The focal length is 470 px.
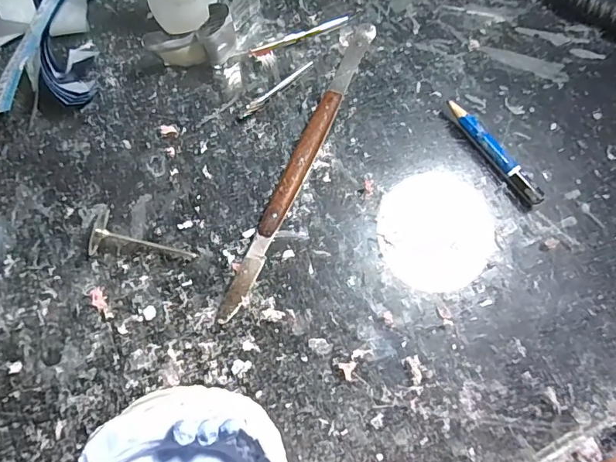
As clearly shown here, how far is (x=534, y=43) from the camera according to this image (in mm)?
261

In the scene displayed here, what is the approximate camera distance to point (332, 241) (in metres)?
0.230

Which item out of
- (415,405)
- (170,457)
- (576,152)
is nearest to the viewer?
(170,457)

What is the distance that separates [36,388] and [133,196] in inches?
3.60

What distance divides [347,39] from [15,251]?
202 millimetres

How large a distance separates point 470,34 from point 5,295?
274mm

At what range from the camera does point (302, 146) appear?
232mm

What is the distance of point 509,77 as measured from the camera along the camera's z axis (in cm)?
25.5

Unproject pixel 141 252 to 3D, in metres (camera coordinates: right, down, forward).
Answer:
(-0.079, 0.009, 0.225)

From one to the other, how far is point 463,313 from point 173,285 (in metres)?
0.134

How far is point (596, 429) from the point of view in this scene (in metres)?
0.214

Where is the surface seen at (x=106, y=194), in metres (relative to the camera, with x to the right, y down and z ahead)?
(-0.100, -0.019, 0.231)

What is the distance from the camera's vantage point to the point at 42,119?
0.240 meters

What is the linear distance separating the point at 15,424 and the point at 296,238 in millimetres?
141

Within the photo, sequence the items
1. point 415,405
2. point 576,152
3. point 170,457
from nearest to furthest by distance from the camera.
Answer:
1. point 170,457
2. point 415,405
3. point 576,152

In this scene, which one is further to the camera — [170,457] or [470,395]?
[470,395]

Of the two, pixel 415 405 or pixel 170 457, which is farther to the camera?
pixel 415 405

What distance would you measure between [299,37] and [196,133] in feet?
0.268

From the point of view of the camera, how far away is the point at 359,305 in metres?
0.222

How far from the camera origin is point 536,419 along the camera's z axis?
212mm

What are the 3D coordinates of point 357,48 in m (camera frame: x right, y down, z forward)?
(0.027, -0.103, 0.253)

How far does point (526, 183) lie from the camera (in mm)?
230

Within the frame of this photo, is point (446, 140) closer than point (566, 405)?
No
